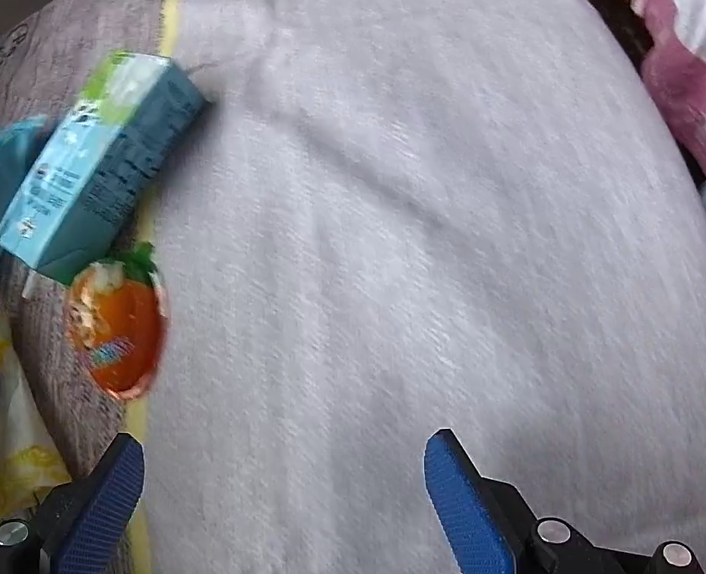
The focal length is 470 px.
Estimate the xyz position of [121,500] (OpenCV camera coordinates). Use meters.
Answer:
(-0.053, 0.050, 0.091)

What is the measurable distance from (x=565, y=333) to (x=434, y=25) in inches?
6.56

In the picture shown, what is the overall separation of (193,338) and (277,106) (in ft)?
0.389

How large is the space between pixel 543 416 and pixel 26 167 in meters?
0.318

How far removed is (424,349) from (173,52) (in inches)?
9.09

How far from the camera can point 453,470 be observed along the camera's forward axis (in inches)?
3.95

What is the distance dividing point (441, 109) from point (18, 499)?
10.47 inches

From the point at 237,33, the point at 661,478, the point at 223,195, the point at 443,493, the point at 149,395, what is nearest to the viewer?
the point at 443,493

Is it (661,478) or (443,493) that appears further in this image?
(661,478)

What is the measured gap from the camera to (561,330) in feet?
0.522

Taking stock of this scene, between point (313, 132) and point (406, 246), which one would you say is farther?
point (313, 132)

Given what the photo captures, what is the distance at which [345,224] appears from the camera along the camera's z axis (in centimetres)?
18.8

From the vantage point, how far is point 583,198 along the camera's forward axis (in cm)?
17.4

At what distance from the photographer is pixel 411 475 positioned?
152 millimetres

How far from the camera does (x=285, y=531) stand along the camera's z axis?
153mm

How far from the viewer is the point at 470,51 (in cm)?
20.8

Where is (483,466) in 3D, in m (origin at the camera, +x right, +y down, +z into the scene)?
(0.047, 0.060, 0.149)

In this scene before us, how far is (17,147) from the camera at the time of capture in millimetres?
234

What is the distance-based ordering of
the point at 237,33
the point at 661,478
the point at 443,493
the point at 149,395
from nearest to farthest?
the point at 443,493
the point at 661,478
the point at 149,395
the point at 237,33

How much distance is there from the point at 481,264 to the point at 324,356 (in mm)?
69

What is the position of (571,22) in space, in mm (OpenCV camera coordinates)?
(123, -143, 204)

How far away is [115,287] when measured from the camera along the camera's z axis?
0.181 metres

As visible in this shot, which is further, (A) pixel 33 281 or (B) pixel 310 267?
(A) pixel 33 281
